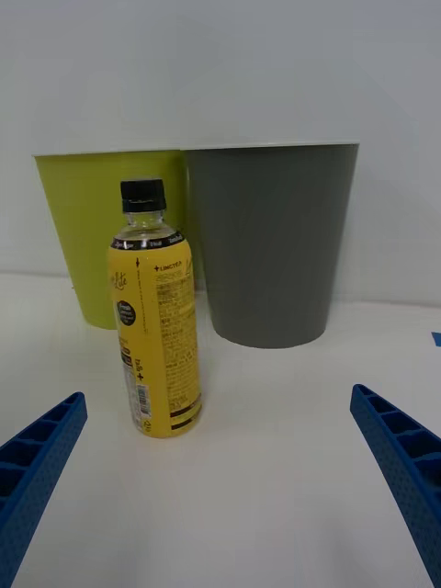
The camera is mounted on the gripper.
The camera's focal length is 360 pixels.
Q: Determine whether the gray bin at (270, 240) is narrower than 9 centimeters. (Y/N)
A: N
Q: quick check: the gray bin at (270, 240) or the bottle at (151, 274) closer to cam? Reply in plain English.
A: Of the bottle at (151, 274) and the gray bin at (270, 240), the one nearer the lens is the bottle.
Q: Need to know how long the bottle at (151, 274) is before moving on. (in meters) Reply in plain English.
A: From one end to the other, the bottle at (151, 274) is roughly 0.203 meters.
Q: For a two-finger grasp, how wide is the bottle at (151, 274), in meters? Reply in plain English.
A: Side to side, the width of the bottle at (151, 274) is about 0.060 meters.
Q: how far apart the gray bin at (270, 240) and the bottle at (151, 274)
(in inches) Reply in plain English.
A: As the crow flies, the gray bin at (270, 240) to the bottle at (151, 274) is 6.8 inches.
